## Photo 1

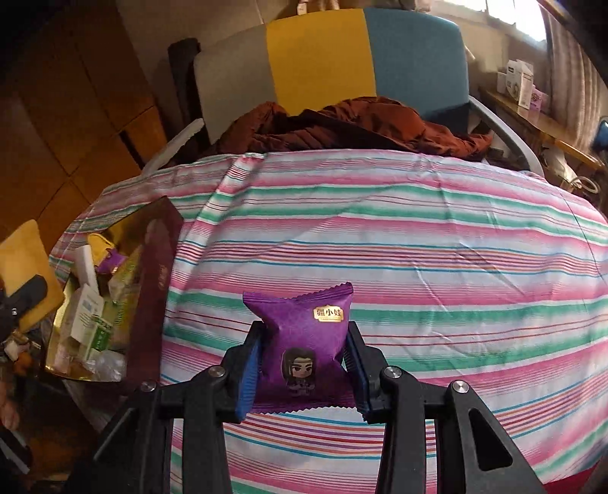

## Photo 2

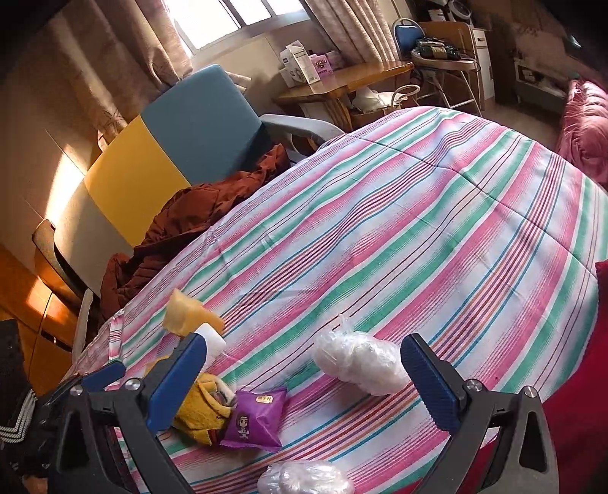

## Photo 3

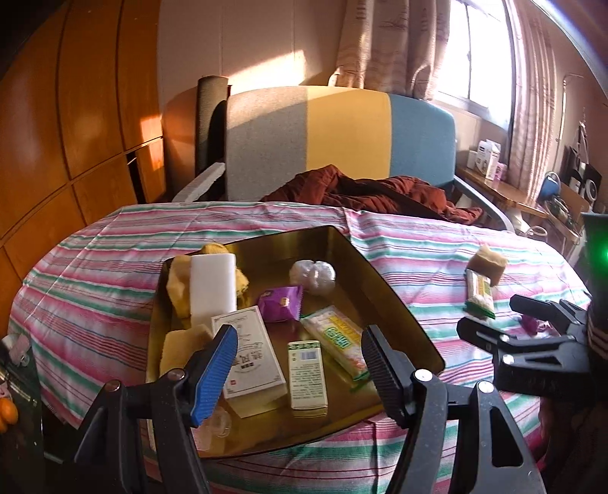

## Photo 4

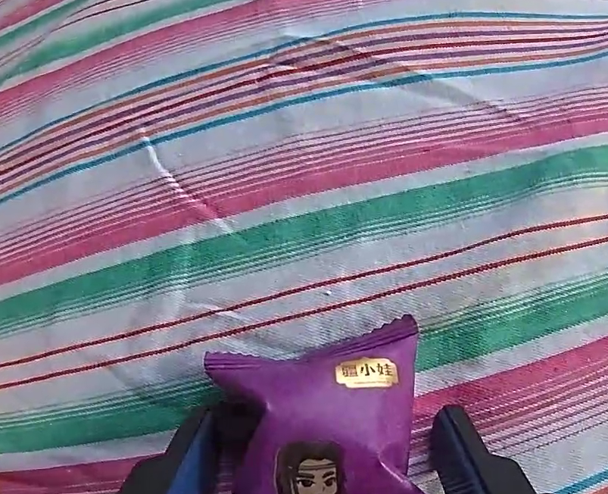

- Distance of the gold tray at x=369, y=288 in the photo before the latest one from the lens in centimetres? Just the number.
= 30.1
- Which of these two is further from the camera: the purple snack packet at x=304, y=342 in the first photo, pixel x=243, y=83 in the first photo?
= pixel x=243, y=83 in the first photo
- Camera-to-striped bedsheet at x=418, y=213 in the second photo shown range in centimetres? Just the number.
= 24.5
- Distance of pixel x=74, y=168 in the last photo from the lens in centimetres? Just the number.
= 16.8
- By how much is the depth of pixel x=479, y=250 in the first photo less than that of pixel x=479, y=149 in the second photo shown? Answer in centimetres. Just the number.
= 4.5
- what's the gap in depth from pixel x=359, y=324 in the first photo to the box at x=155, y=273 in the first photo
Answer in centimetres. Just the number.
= 3.9
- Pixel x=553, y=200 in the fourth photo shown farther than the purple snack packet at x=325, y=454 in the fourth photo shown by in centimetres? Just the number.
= 4.7
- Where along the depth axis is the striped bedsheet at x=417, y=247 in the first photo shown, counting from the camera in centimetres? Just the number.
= 23.4
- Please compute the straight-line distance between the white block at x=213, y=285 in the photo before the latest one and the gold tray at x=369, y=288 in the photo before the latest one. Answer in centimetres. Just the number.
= 19.9
